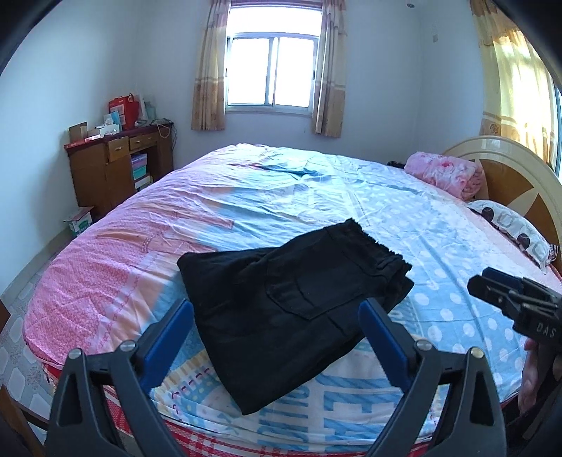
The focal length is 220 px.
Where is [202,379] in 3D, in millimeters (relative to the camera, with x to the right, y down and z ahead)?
(-76, 147, 184)

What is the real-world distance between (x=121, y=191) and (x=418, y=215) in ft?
6.433

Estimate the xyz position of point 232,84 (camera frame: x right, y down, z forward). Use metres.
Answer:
(-0.465, -1.736, 1.917)

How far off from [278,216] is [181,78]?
2.415 m

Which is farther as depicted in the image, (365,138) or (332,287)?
(365,138)

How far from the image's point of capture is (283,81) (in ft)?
6.160

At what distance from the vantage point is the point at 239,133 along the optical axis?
2.124 m

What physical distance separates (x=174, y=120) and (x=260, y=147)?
1491 mm

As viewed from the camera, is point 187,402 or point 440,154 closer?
point 187,402

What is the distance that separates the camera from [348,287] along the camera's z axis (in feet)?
0.880

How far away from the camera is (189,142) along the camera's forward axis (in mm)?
2159

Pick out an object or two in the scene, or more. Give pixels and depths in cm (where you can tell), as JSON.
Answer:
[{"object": "pillow", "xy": [513, 229]}, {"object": "black pants", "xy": [292, 302], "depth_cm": 24.3}, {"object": "wooden desk", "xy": [116, 165], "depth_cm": 128.8}, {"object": "rolled pink blanket", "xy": [446, 174], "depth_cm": 98.8}, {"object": "bed", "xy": [351, 197], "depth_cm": 65.5}]

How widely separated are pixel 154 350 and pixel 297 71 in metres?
2.573

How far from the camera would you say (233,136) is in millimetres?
2141

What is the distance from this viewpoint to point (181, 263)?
280 millimetres

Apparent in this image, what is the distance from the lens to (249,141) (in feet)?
7.112

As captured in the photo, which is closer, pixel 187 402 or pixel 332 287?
pixel 187 402

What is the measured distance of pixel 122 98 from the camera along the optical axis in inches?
55.67
